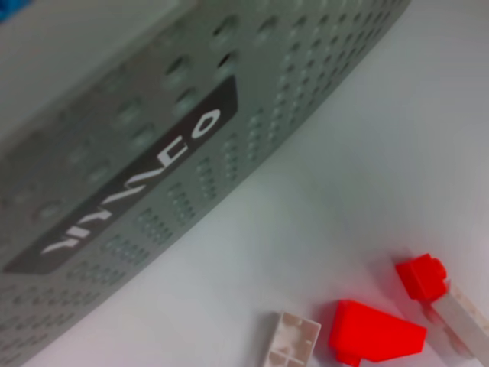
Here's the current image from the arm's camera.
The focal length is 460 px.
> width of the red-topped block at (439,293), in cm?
I'd put it at 1.8 centimeters.
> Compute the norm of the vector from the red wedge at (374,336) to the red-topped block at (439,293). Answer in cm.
Around 3.0 centimeters.
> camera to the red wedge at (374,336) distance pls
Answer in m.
It's roughly 0.176 meters from the lens.
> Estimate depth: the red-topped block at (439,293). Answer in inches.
About 7.1 inches from the camera.
